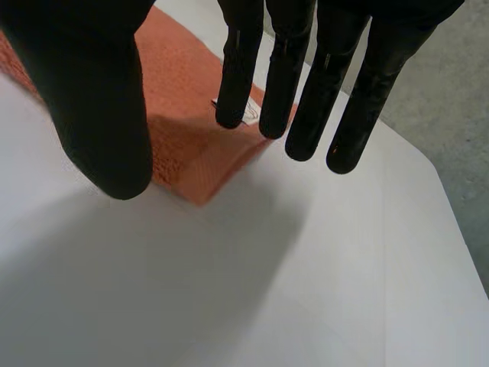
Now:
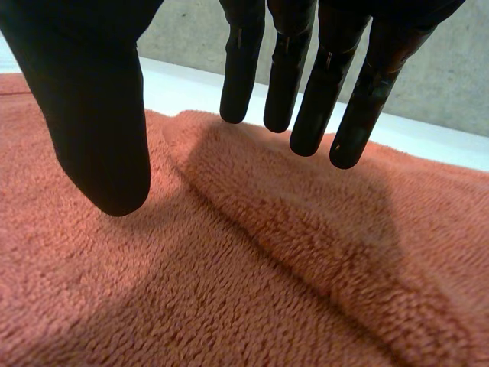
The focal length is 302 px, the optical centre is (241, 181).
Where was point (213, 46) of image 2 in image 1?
out of view
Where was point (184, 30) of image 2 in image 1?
out of view
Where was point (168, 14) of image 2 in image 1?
out of view
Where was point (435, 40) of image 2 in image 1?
out of view
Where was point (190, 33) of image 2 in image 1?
out of view
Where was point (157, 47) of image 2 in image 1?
out of view
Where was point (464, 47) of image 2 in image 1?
out of view
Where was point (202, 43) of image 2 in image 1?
out of view
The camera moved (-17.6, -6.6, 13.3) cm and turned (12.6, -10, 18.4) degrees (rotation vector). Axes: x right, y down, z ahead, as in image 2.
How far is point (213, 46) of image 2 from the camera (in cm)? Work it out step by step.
In image 1: out of view, so can't triangulate
Estimated depth: about 61.4 cm
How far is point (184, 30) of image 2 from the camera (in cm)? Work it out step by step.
In image 1: out of view, so can't triangulate
Estimated depth: about 62.8 cm
